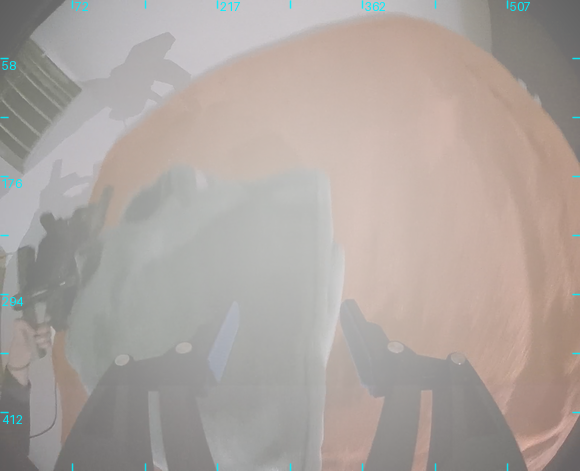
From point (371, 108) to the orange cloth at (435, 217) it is seventeen centimetres.
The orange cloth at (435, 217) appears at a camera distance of sixteen centimetres.
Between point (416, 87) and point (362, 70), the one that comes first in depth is point (416, 87).
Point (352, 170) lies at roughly twenty-one centimetres from the camera.
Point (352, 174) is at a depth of twenty-one centimetres.
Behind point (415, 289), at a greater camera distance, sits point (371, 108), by eight centimetres.
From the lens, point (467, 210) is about fifteen centimetres away.
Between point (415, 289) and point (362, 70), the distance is thirty-five centimetres.
